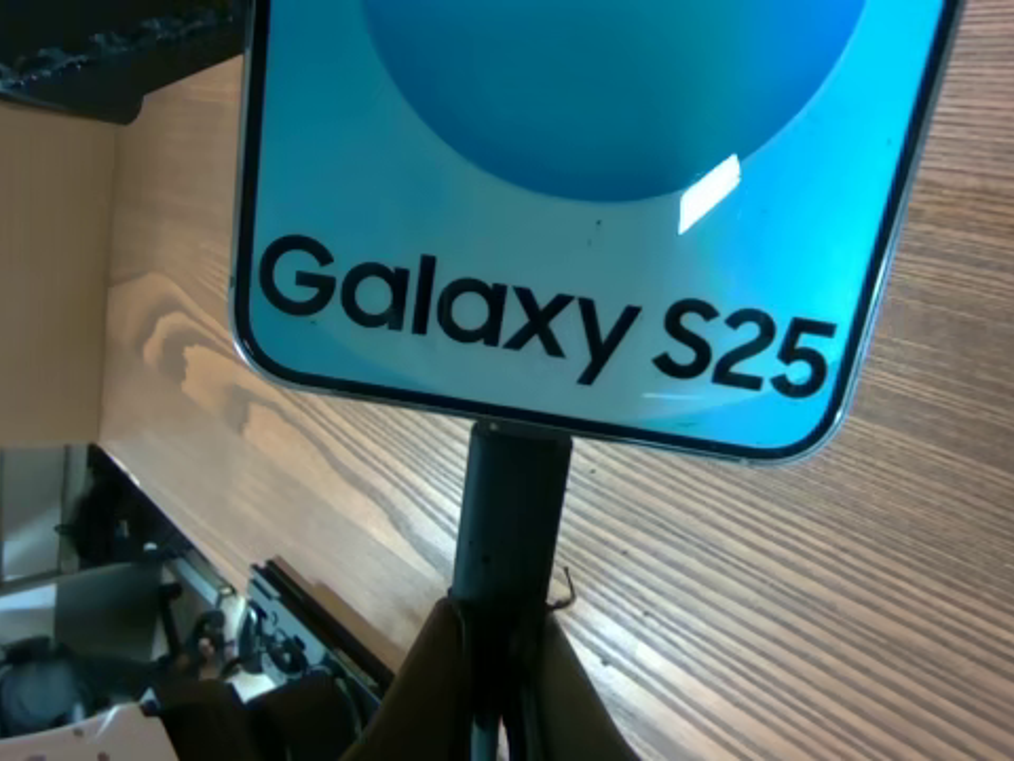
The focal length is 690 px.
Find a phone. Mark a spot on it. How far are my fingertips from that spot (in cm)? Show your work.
Where the fingertips would meet: at (494, 630), depth ~ 9.5 cm
Phone: at (575, 187), depth ~ 7.1 cm
Forward = object depth - fingertip depth = 7.1 - 9.5 = -2.4 cm
Right of the fingertips ~ 0.8 cm
Down from the fingertips ~ -5.5 cm
Straight-line distance = sqrt(forward**2 + right**2 + down**2) = sqrt((-2.4)**2 + 0.8**2 + (-5.5)**2) = 6.1 cm
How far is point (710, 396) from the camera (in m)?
0.075
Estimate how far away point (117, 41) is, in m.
0.077
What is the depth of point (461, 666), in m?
0.072
